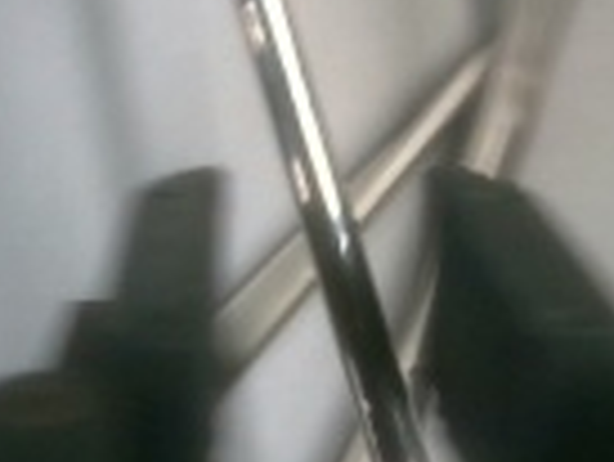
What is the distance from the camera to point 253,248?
0.571 ft

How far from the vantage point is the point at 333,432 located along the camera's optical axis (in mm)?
178

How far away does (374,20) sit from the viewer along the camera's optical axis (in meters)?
0.175

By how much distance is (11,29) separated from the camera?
0.547 feet

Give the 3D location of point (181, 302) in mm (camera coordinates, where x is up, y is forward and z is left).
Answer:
(-6, 80, 10)

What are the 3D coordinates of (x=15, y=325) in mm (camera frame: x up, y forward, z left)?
(-17, 170, 52)

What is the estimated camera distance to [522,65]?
17.3 centimetres

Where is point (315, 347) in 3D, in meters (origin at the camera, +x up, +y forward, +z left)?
(-0.021, 0.177, -0.001)

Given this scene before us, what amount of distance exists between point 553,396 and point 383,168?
10.2 centimetres

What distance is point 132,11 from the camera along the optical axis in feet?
0.555

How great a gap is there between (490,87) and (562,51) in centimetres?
1.8

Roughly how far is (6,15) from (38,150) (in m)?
0.024

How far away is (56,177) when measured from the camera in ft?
0.555

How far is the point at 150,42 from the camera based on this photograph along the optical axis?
170 mm

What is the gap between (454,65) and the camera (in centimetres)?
17.5
